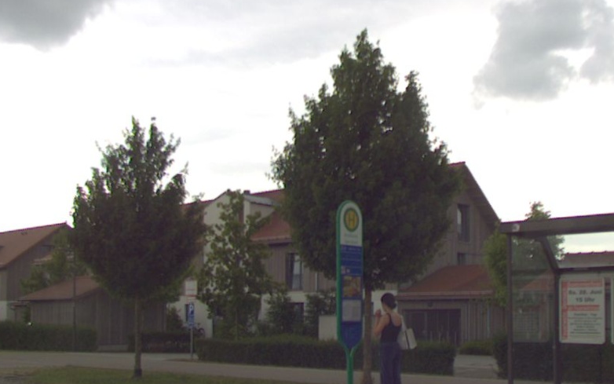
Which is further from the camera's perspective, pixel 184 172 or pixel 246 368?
pixel 246 368

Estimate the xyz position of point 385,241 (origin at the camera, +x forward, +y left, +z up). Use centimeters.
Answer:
(1514, -153, -94)

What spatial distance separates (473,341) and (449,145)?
971 inches

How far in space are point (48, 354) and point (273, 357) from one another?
12.0 metres

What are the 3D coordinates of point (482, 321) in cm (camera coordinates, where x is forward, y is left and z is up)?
(3714, -844, -602)

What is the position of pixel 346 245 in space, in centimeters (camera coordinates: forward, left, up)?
(1350, -68, -90)

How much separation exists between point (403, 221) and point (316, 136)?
2282 mm

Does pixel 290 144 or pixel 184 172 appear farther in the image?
pixel 184 172

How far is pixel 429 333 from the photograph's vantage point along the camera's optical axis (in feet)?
129

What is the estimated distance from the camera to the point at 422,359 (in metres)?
20.5

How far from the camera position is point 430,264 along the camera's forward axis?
14082mm

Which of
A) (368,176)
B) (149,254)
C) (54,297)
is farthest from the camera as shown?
(54,297)

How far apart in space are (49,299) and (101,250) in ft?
62.3

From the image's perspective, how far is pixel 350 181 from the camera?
1382cm

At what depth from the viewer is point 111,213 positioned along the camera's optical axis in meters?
19.3

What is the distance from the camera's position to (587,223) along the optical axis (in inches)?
355

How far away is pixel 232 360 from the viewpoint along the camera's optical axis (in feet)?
84.5

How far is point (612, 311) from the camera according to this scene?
10.1m

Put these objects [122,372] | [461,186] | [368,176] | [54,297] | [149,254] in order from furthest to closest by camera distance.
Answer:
[54,297] > [122,372] > [149,254] > [461,186] > [368,176]

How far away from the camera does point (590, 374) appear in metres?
17.4

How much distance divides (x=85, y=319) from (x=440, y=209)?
25105 mm

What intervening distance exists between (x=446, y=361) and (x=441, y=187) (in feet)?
23.0
